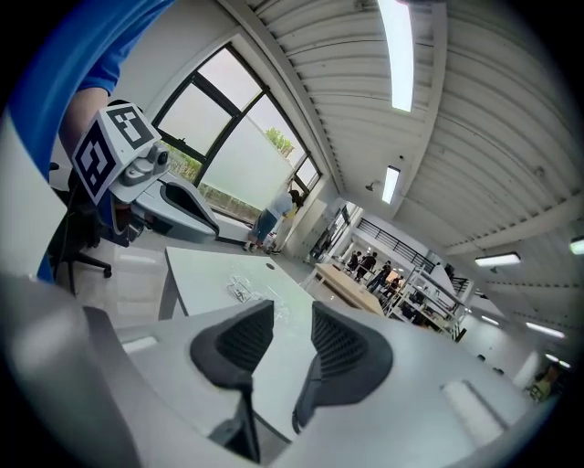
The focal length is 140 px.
Need depth of the bag at (245, 289) from the camera.
[A] 18.3 in [B] 9.2 in
A
depth from camera for the spot at pixel (276, 344)
[A] 18.5 in [B] 8.6 in [C] 12.6 in
C
Which is closest to the camera between the spot at pixel (229, 167) and the spot at pixel (234, 286)?
[A] the spot at pixel (229, 167) [B] the spot at pixel (234, 286)
B
Which sits further from the lens, the spot at pixel (298, 260) or the spot at pixel (394, 177)?
[A] the spot at pixel (394, 177) [B] the spot at pixel (298, 260)
B
How far is the spot at pixel (344, 245) from me, looking through this camera?
[A] 57.4 in [B] 87.6 in [C] 133.9 in [D] 204.5 in
D
Distance of the spot at pixel (199, 205) from the lens?
[A] 1.7 in [B] 4.3 in [C] 2.7 in [D] 6.7 in
D
What is the true 3D distance from the bag at (245, 289) to the spot at pixel (344, 245)?
[A] 22.6 in [B] 47.2 in [C] 205.4 in [D] 98.4 in
C
